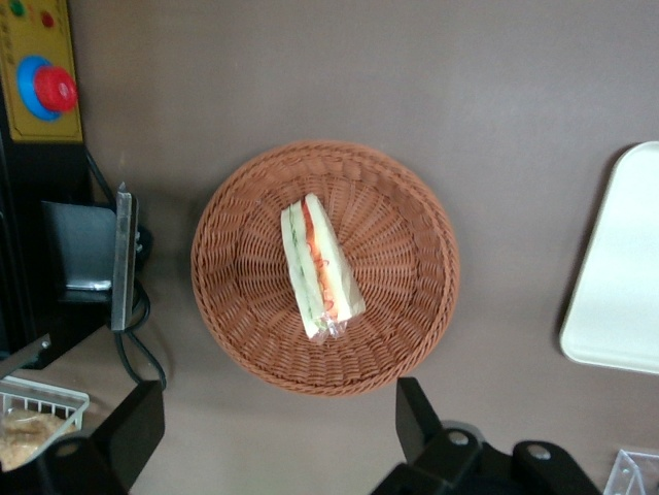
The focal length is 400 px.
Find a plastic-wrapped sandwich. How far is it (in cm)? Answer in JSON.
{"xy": [327, 296], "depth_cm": 37.5}
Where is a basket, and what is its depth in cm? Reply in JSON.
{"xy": [392, 226], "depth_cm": 45.5}
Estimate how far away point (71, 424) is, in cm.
55.1
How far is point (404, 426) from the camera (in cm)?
13.5
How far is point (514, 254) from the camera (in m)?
0.473
